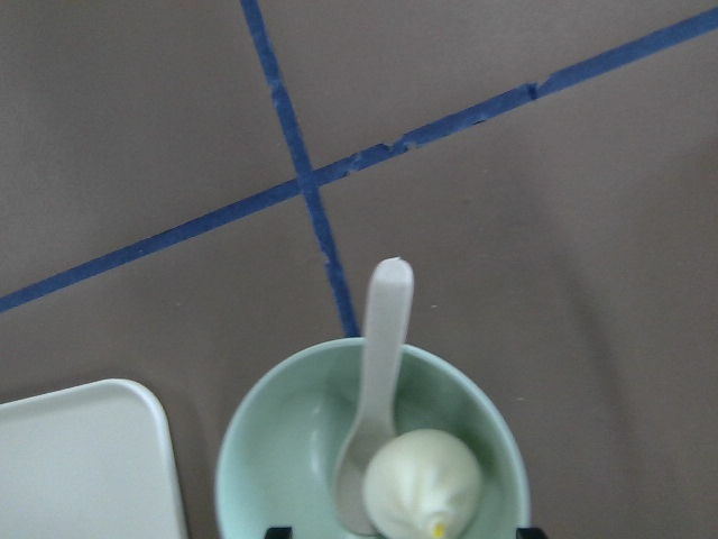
Query: Tell me if the spot at pixel x=412, y=318 is beyond 0.2 meters from the camera.
Result: Yes
Query: How far off is the spot at pixel x=290, y=400 from whoever took this picture, in meters?
Result: 0.252
Query: Please report the distance between the lens and the spot at pixel x=45, y=24. [meters]
Result: 0.342
Query: The spot at pixel x=91, y=310 is how far from the spot at pixel x=290, y=400, in meters?
Result: 0.158
